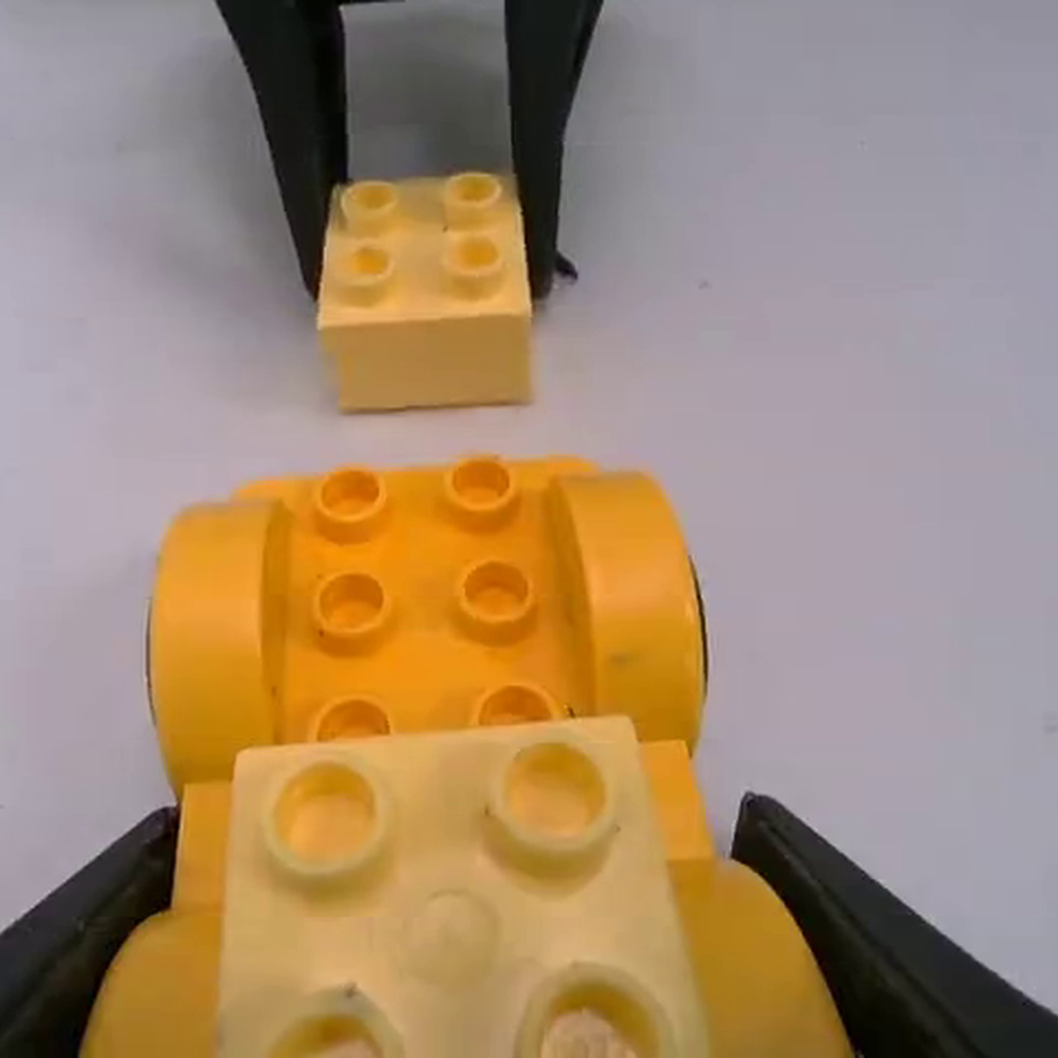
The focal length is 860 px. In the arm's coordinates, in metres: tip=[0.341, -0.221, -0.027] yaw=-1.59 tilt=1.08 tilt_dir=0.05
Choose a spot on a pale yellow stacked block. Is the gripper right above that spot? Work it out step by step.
Pale yellow stacked block: pixel (446, 937)
Going straight down, the gripper lands at: (464, 849)
Gap right in the picture ≈ 0.002 m
Gap up in the picture ≈ -0.015 m
Picture right, in the arm's axes = (cos(yaw), sin(yaw)) = (cos(-1.59), sin(-1.59)) = (-0.019, -1.000)
Picture up, in the arm's axes = (-sin(yaw), cos(yaw)) = (1.000, -0.019)
Move = gap right × picture right + gap up × picture up = 0.002 × (-0.019, -1.000) + (-0.015) × (1.000, -0.019) = (-0.015, -0.002) m
New position = tip + move = (0.341, -0.221) + (-0.015, -0.002) = (0.326, -0.223) m
Distance to move = √((-0.015)² + (-0.002)²) = 0.015 m
Lined up (within 0.02 m)? 0.015 < 0.02, so yes
